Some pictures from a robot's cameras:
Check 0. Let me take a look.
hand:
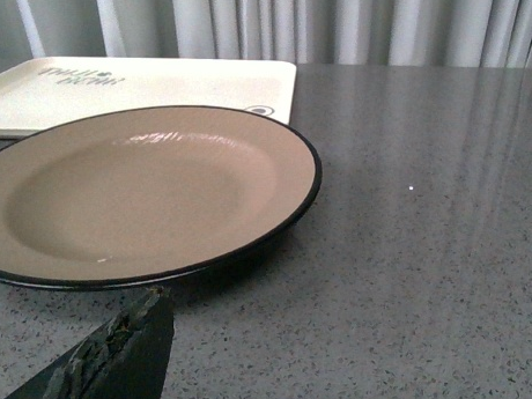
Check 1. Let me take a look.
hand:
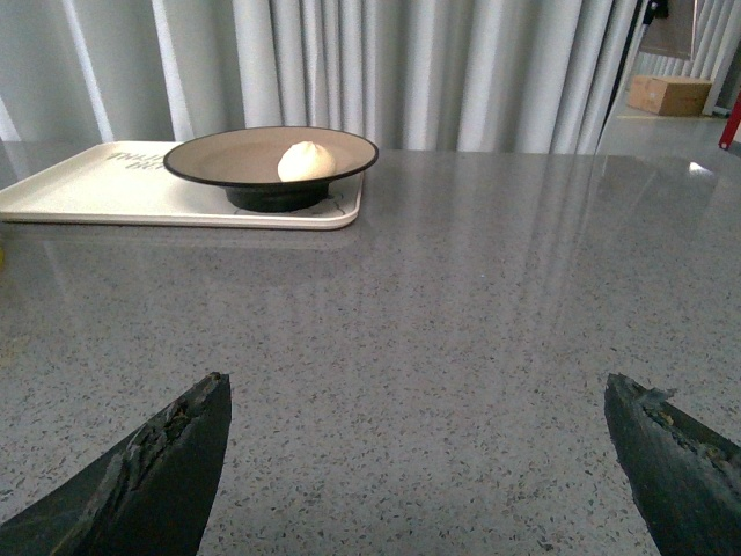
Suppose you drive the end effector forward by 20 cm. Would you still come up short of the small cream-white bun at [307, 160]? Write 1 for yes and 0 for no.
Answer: 1
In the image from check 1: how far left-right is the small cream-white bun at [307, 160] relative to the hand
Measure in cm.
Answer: For the small cream-white bun at [307, 160]: 7.1 cm left.
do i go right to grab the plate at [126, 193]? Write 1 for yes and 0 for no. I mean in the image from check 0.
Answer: 0
